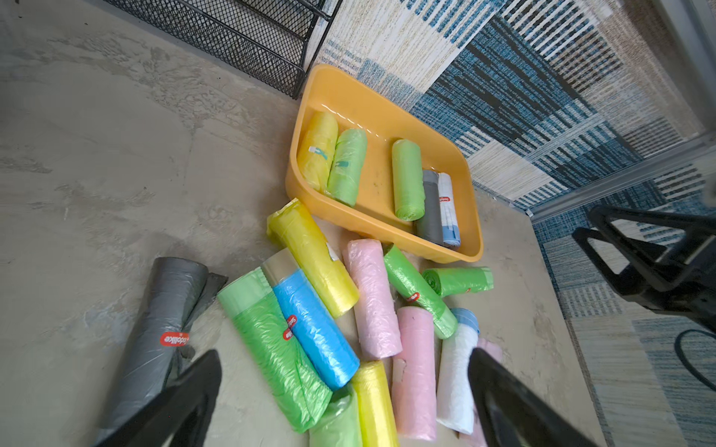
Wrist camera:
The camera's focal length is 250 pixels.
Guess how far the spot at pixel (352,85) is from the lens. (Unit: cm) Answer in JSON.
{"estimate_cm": 42.3}

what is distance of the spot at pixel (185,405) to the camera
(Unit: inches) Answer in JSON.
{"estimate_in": 2.9}

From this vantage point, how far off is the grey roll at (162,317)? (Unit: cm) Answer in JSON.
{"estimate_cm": 20.1}

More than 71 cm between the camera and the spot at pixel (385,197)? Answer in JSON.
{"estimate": false}

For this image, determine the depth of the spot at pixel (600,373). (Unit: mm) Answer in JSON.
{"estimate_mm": 565}

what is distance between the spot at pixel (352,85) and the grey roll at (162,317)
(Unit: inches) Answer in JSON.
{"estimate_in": 15.5}

